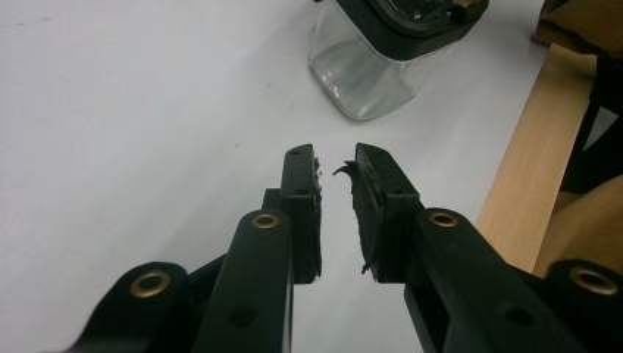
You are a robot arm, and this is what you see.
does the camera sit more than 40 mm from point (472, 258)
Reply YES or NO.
YES.
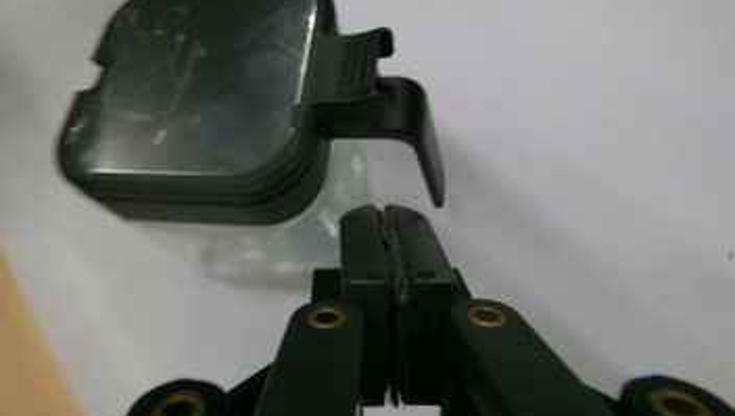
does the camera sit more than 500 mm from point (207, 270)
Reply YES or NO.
NO.
